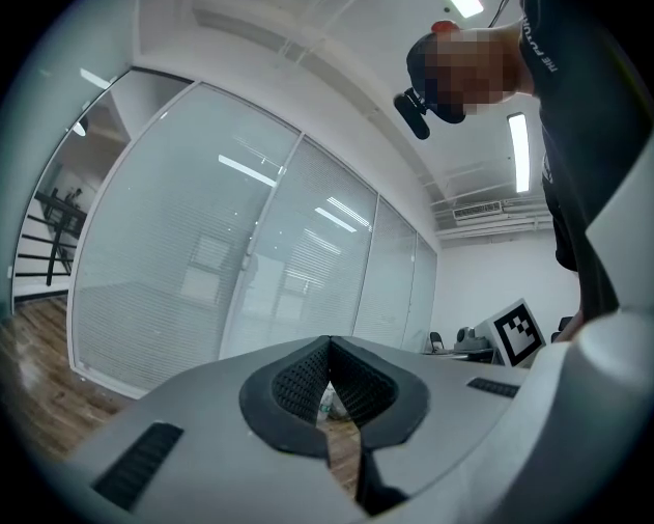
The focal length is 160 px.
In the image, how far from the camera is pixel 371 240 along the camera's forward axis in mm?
1657

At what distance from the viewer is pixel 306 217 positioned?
122.1cm

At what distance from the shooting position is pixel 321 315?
126.0cm

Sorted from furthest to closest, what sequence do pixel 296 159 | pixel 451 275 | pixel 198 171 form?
pixel 451 275 → pixel 296 159 → pixel 198 171

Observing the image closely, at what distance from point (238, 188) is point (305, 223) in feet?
1.802

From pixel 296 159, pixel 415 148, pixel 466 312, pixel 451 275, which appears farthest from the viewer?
pixel 451 275

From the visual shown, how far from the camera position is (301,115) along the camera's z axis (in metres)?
1.200

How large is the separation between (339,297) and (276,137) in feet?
4.896

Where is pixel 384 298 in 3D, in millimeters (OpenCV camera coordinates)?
(665, 426, 1743)

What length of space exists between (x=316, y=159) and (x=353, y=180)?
0.475 m

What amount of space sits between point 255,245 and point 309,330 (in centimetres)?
76.5

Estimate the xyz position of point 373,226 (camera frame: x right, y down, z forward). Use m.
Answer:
(0.524, -0.397, 1.693)

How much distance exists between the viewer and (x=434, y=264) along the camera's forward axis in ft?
9.221

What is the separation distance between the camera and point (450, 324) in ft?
8.059

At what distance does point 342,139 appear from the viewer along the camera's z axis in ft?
4.928

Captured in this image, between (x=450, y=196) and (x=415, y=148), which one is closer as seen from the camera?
(x=415, y=148)

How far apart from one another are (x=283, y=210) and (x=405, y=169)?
2.446m

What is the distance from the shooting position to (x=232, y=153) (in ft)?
2.894

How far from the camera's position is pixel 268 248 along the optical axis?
3.420 ft

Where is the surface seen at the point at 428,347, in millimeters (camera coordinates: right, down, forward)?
(1973, 1667, 2517)

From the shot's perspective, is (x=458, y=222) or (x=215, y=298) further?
(x=458, y=222)

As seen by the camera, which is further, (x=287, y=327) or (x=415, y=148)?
(x=415, y=148)

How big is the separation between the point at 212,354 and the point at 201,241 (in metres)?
0.714
